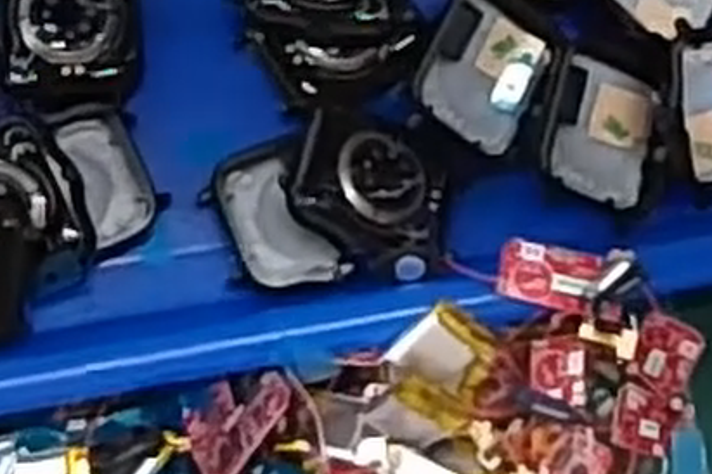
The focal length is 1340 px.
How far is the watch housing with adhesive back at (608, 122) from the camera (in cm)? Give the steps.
Edge pixels: (620, 68), (580, 199)
Physical size ≈ 3.5 cm
Apparent size = √((620 − 580)² + (199 − 68)²) = 137 px
Depth = focal length × physical size / apparent size = 1340 × 3.5 / 137 = 34.2 cm
